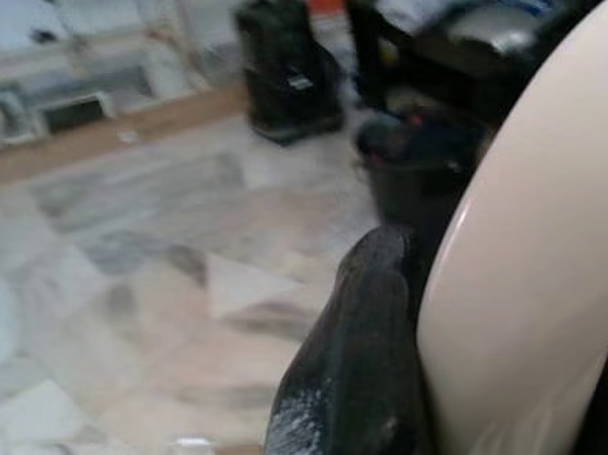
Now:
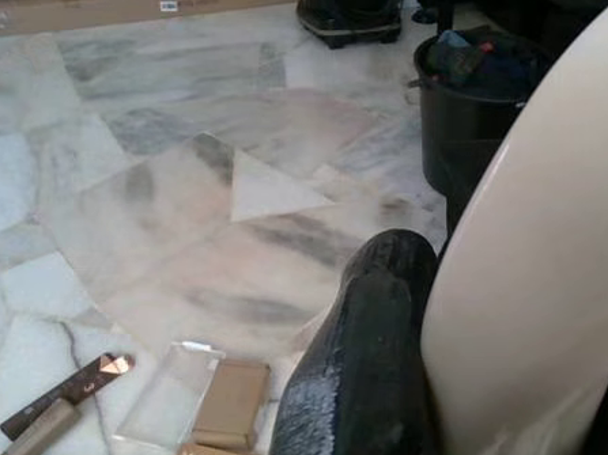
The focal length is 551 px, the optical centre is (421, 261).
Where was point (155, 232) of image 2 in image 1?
[140, 343]
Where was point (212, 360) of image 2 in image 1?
[209, 452]
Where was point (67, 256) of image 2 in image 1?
[58, 380]
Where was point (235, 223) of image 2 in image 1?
[215, 320]
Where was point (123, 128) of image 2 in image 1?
[99, 253]
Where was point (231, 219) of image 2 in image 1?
[211, 317]
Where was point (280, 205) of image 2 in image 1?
[255, 296]
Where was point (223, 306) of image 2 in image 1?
[213, 399]
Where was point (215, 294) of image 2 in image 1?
[204, 389]
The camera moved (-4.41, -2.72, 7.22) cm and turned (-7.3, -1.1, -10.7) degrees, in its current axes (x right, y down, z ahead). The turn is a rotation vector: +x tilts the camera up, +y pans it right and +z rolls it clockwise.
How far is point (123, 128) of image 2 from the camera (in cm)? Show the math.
Match in image 1: (99, 253)
Lens distortion: small
Corrected for the turn = (99, 253) rotated by (7.3, 1.1, 10.7) degrees = (121, 124)
Disparity in y = 124 - 128 = -4 px, too small to triangulate
Estimated depth ≈ 128.2 cm
